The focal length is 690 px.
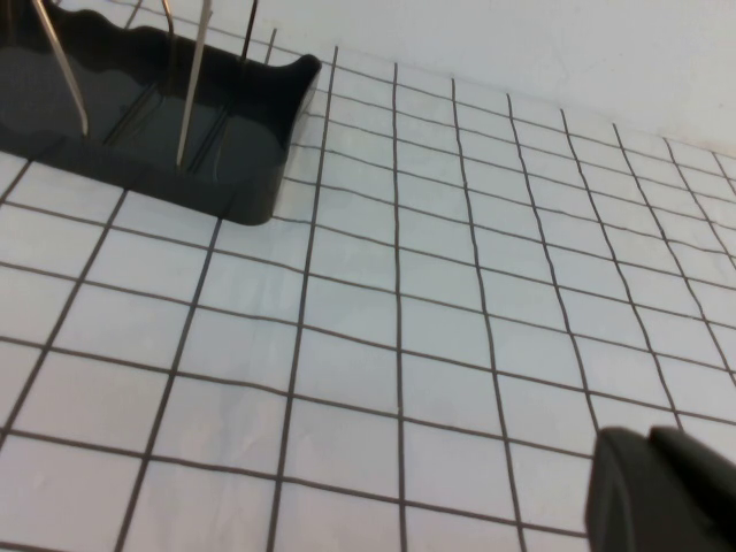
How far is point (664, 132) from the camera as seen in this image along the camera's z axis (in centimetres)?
61.3

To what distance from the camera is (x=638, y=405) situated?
1.134 ft

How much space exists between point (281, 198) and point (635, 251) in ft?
0.776

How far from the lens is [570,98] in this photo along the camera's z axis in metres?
0.591

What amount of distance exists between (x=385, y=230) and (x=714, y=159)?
0.372 m

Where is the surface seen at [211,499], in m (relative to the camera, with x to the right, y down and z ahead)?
(-0.053, 0.072, 0.245)

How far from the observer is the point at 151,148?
386mm

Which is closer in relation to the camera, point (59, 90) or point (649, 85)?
point (59, 90)

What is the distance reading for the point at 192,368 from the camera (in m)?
0.284

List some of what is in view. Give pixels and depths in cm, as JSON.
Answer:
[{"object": "rack", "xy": [151, 116], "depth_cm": 40.9}]

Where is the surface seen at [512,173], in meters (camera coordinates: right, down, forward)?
(0.106, -0.086, 0.489)

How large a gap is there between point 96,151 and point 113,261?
0.211 feet

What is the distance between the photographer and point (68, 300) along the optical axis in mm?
293

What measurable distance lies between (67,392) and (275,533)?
94mm

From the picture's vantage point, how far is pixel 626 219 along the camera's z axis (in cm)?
48.6

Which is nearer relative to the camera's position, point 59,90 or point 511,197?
point 59,90

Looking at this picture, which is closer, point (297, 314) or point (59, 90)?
point (297, 314)

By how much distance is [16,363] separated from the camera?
263 millimetres
